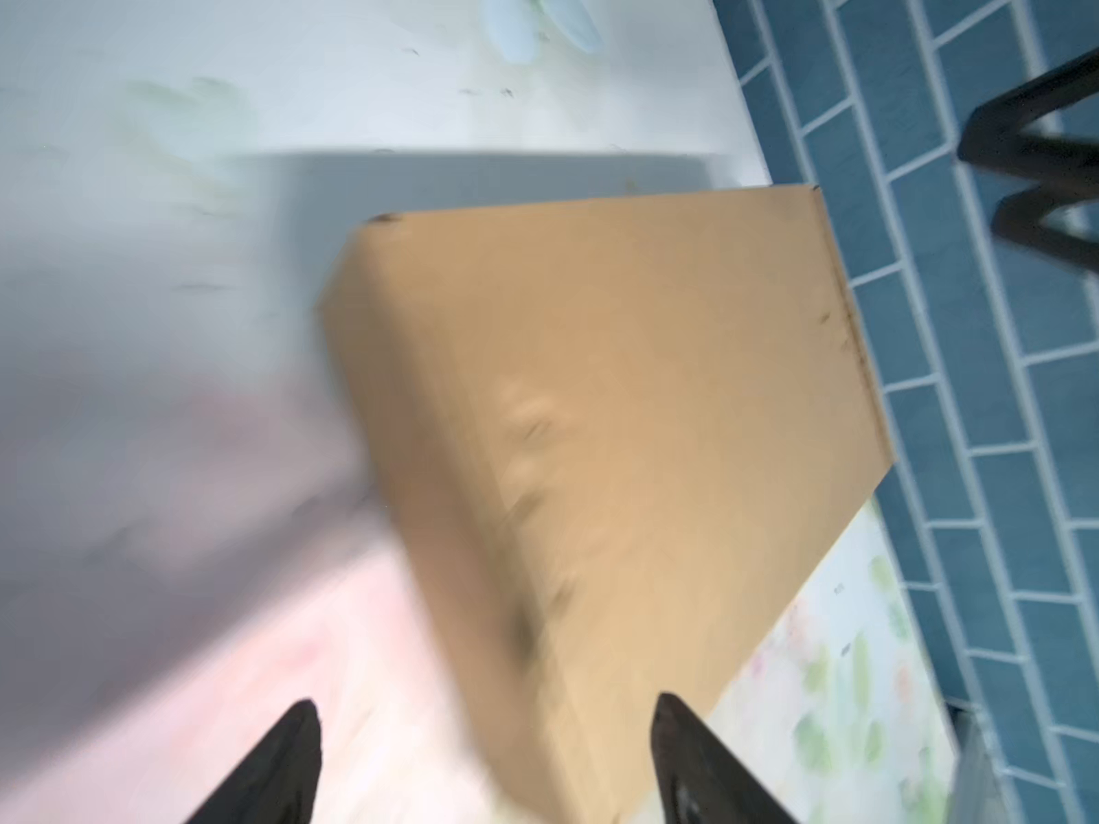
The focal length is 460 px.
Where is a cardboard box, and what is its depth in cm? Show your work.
Pixel: (603, 364)
Opposite edges: (555, 204), (705, 711)
Size in the image = √((705 - 555)² + (711 - 204)²) = 529 px
Real size ≈ 15.7 cm
Distance = focal length × real size / size in the image = 460 × 15.7 / 529 = 13.7 cm
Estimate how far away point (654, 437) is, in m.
0.153
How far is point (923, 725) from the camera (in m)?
0.385
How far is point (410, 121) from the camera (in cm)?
18.2
